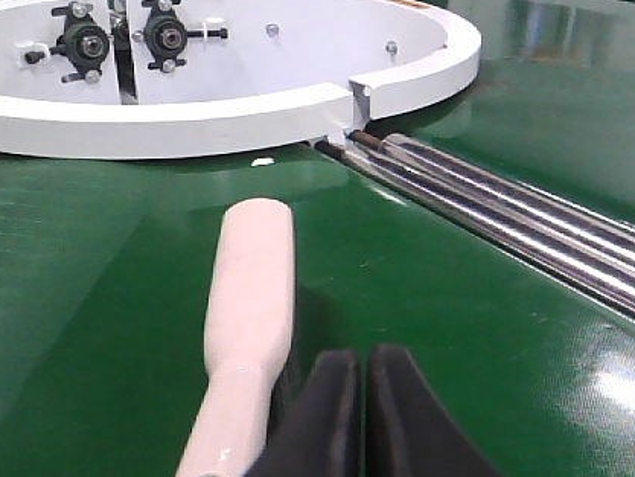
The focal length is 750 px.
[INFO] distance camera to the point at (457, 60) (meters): 0.75
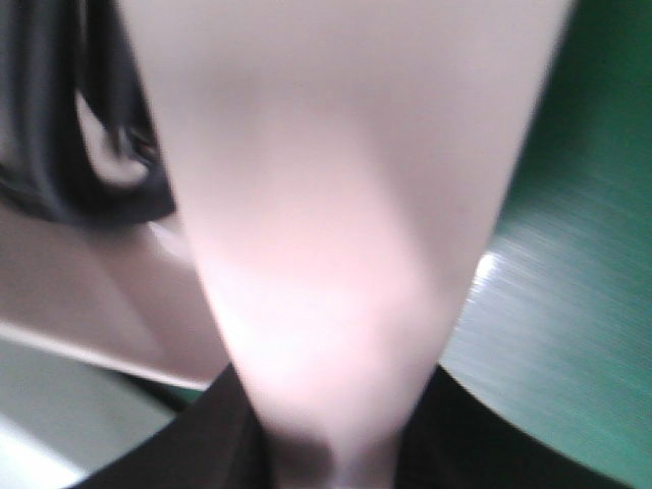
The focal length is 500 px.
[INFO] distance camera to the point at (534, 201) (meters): 0.13
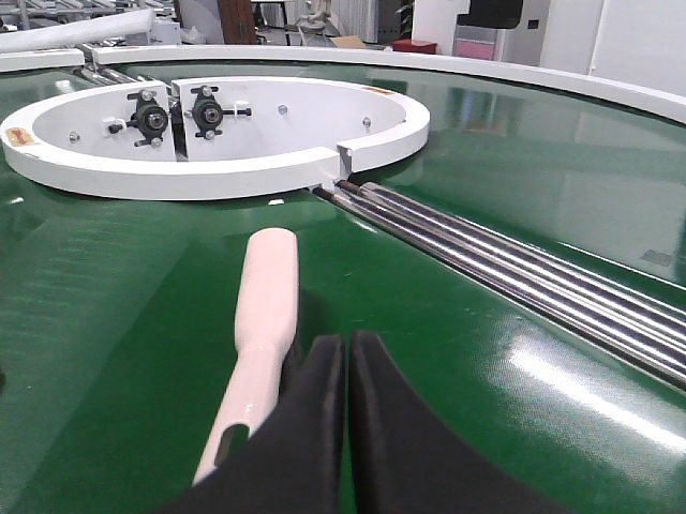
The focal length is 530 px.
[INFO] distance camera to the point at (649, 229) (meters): 0.58
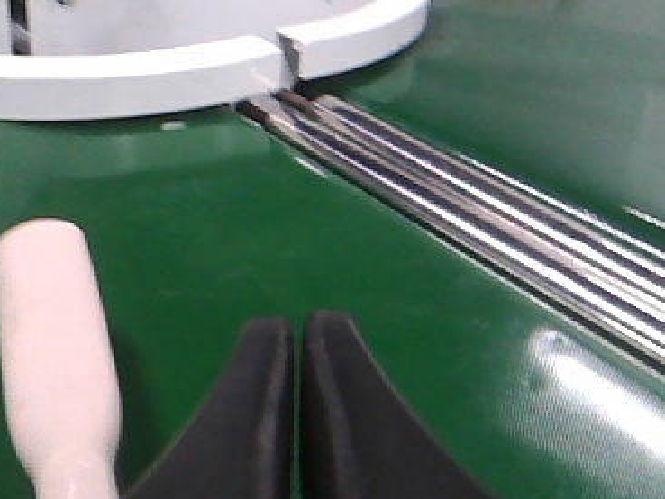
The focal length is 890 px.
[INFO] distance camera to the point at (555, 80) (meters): 0.78
